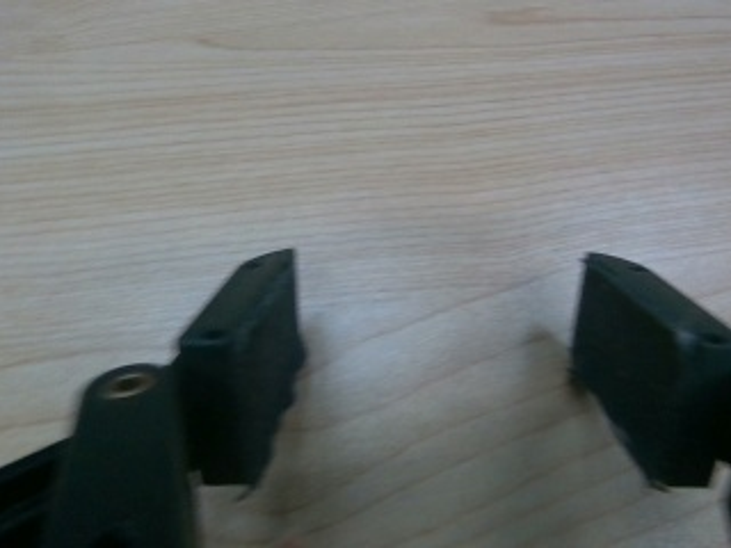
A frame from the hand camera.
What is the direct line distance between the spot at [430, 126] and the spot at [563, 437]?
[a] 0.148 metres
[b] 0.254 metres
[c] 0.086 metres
[c] 0.086 metres
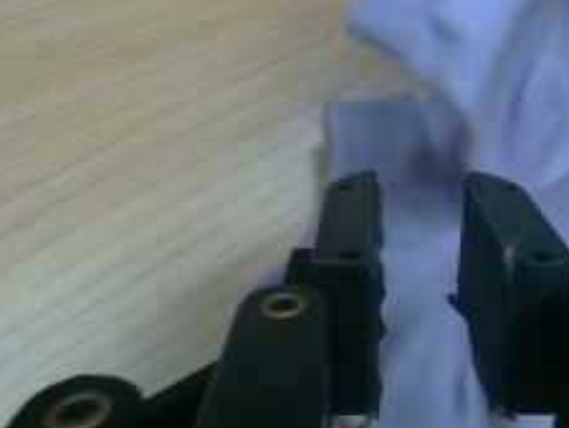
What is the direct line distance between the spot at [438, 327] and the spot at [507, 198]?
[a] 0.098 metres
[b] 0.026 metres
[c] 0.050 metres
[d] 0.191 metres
[c] 0.050 metres
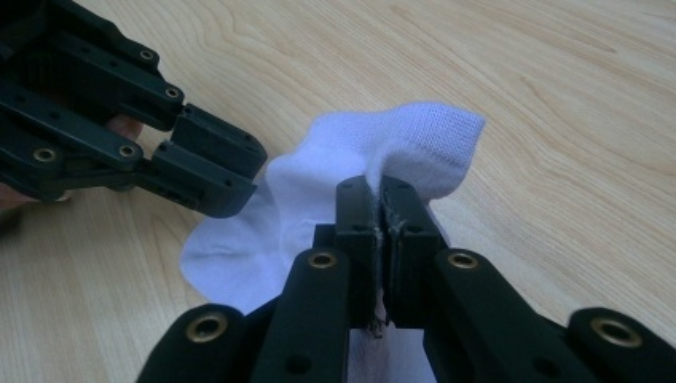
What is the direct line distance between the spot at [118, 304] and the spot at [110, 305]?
0.004 metres
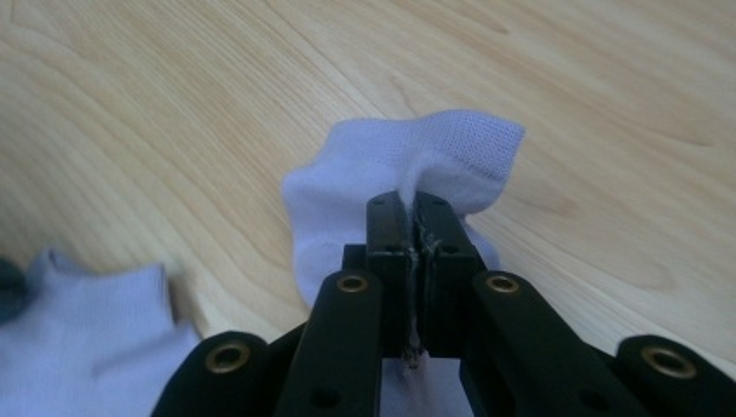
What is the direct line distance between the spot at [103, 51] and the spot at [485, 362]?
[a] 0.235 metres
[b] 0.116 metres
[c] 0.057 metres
[a] 0.235 metres
